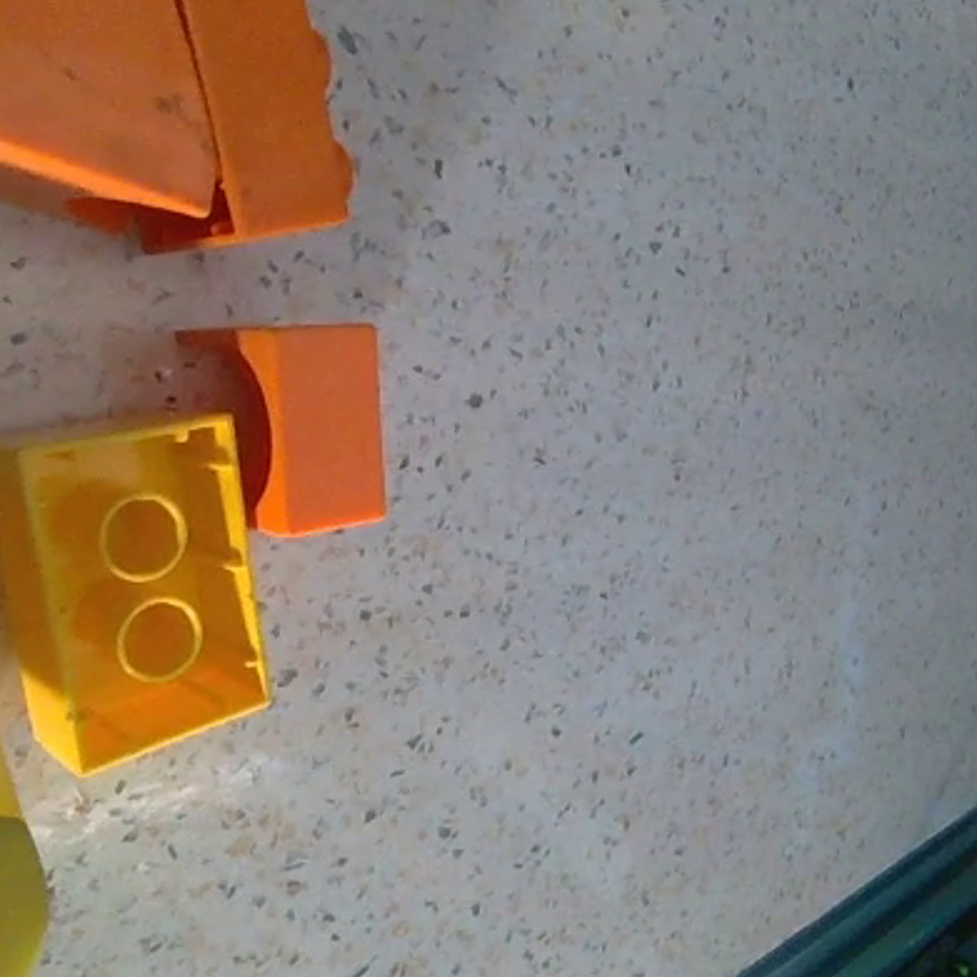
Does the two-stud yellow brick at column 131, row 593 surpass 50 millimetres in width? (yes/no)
No.
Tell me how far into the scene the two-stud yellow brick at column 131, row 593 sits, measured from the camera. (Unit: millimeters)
It's 142 millimetres away.
